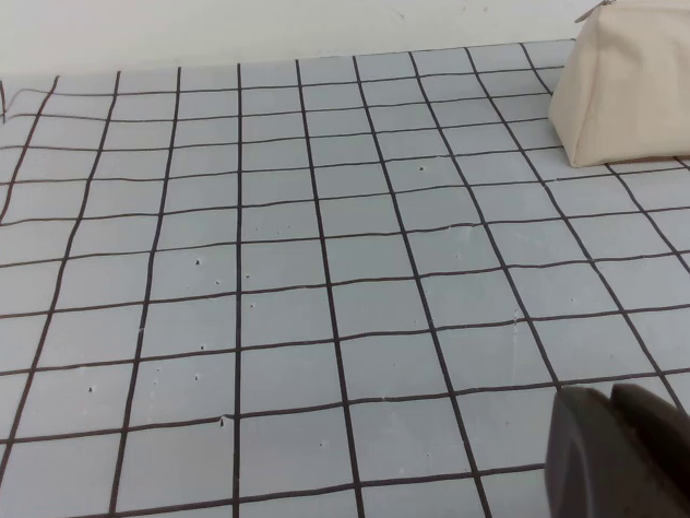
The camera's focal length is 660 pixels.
Prompt: What distance separates the surface at (450,425) from the camera? Reply in plain English.
Response: In this image, the depth of the surface at (450,425) is roughly 35.7 cm.

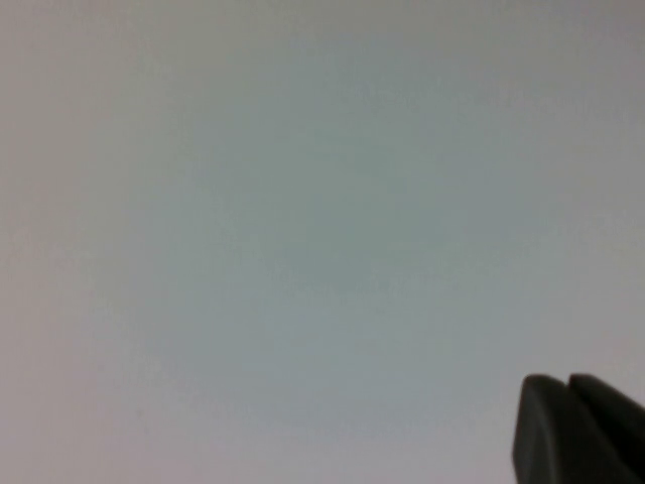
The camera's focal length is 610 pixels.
Prompt: What distance separates the surface at (535,424) from the camera? Reply in plain English.
Response: In this image, the depth of the surface at (535,424) is roughly 10.5 cm.

